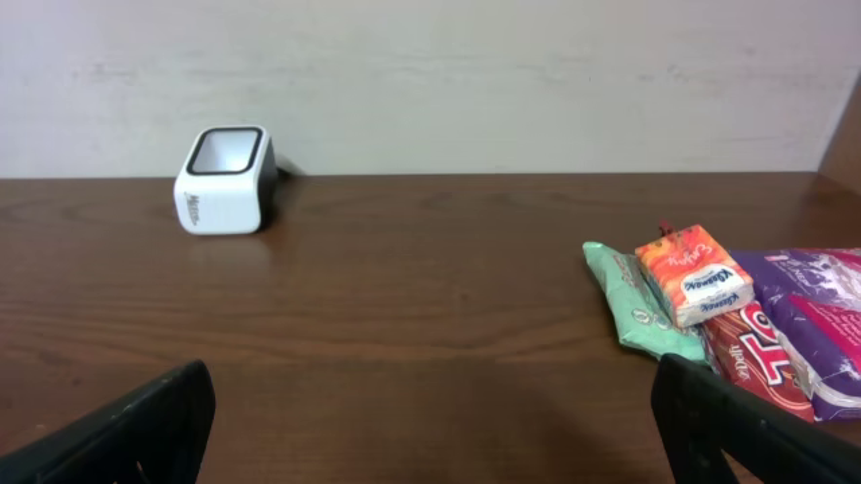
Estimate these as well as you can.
Q: 30 cm forward along the gripper axis — would that still leave it short of the purple pouch @ [805, 277]? Answer in JSON.
A: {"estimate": false}
Q: How far does the pale green packet @ [647, 331] sit to either side of the jaws? Give it in centimetres. Roughly is fine. Answer in JSON. Count right as positive.
A: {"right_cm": 16}
Q: Is the purple pouch @ [805, 277] rightward of where the gripper currently is? Answer in JSON.
A: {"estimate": true}
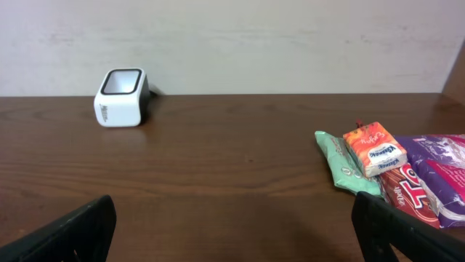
Q: 26 cm forward along the gripper axis — would that still leave it short of the orange pack @ [376, 151]? Answer in JSON.
A: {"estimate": false}
Q: How far does the pale green packet @ [349, 178] sit to either side of the jaws? Give it in centimetres. Roughly is fine. Answer in JSON. Count right as positive.
A: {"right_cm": 16}
Q: Is the orange pack @ [376, 151] rightward of where the gripper currently is? Answer in JSON.
A: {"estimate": true}
